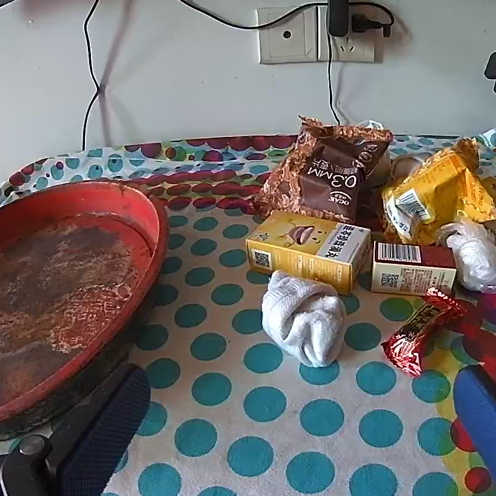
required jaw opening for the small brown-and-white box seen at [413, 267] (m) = 0.037
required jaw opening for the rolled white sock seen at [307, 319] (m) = 0.053
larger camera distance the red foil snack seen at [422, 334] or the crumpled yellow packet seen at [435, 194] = crumpled yellow packet
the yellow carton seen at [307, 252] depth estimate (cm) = 27.2
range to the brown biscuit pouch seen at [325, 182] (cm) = 33.3
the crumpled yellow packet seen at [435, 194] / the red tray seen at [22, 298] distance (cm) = 37.8
